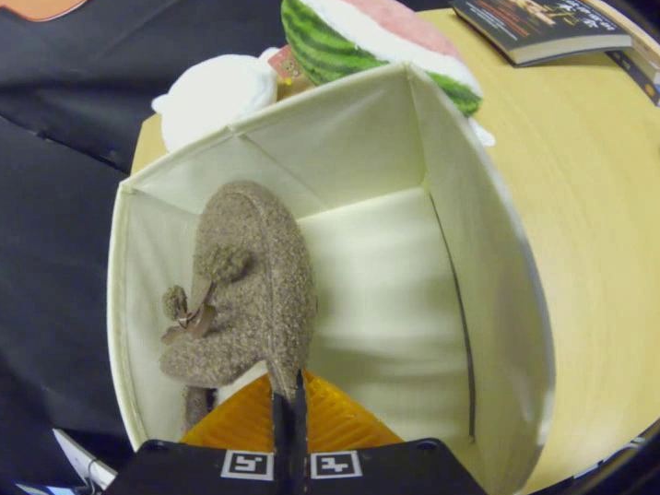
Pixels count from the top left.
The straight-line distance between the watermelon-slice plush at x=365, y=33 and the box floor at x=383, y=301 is 26.1 cm.
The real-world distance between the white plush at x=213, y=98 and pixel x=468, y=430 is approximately 43.2 cm.
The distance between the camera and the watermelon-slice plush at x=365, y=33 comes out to 17.4 cm.
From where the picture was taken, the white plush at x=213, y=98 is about 24.0 cm away.
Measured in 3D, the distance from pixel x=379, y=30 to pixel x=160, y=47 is 48.4 cm.
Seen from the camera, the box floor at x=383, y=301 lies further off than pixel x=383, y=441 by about 17.6 cm.
